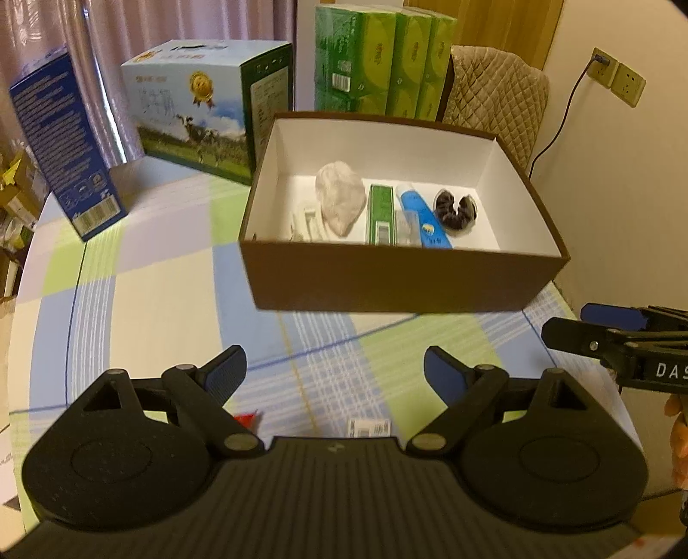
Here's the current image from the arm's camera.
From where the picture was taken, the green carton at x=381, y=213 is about 37.6 centimeters away.
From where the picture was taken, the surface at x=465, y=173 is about 48.3 centimeters away.
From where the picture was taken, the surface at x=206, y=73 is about 33.5 centimeters away.
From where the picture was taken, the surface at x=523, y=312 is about 37.4 centimeters away.
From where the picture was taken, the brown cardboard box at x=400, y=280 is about 30.5 centimeters away.
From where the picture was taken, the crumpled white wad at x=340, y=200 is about 39.6 centimeters away.
